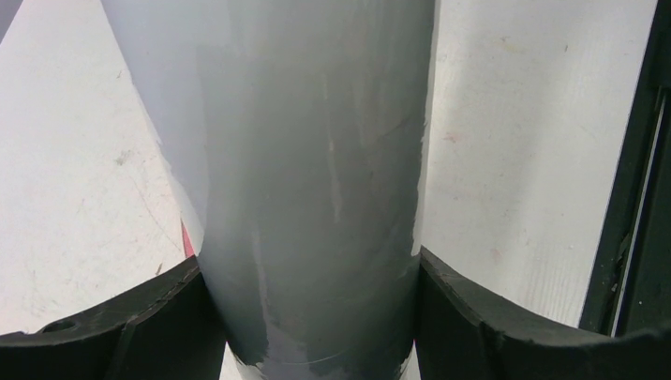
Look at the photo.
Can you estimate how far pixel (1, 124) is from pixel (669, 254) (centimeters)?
Just about 68.1 cm.
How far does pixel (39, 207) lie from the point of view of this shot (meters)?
About 0.436 m.
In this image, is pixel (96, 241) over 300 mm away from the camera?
Yes
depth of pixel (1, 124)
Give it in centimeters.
Depth: 48.2 cm.
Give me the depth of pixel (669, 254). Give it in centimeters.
The camera is 28.6 cm from pixel (669, 254).
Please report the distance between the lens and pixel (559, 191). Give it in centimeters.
About 31.5 cm.
